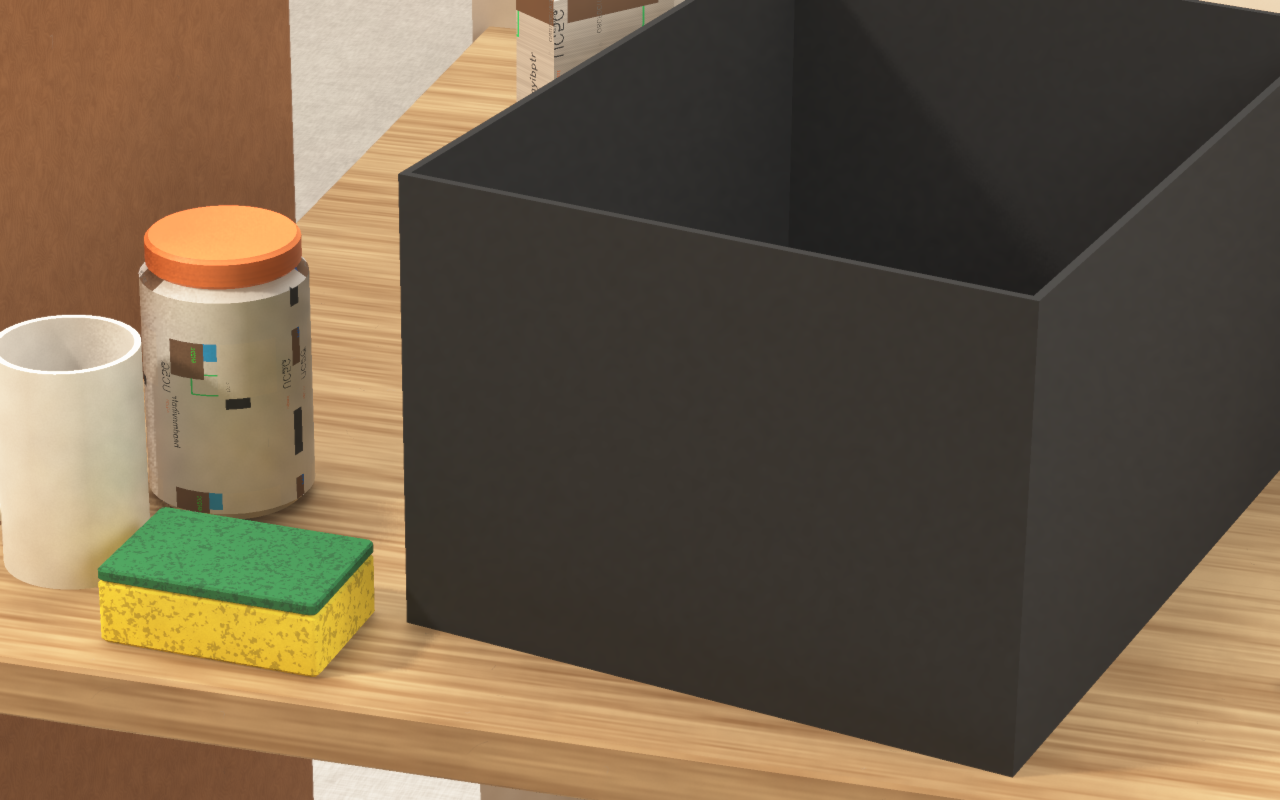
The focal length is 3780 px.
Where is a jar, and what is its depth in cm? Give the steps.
Pixel: (227, 361)
Opposite edges: (222, 206), (231, 517)
Size in the image = sqrt((231 - 222)^2 + (517 - 206)^2) = 311 px
Physical size: about 15.1 cm
Distance from the camera = focal length * physical size / size in the image = 3780 * 15.1 / 311 = 183.5 cm
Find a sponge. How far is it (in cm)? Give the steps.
Pixel: (237, 591)
Opposite edges: (98, 569), (372, 613)
Size in the image = sqrt((372 - 98)^2 + (613 - 569)^2) = 278 px
Physical size: about 12.7 cm
Distance from the camera = focal length * physical size / size in the image = 3780 * 12.7 / 278 = 172.7 cm
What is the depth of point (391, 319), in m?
2.063
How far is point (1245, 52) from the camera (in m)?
1.872
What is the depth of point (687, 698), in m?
1.674
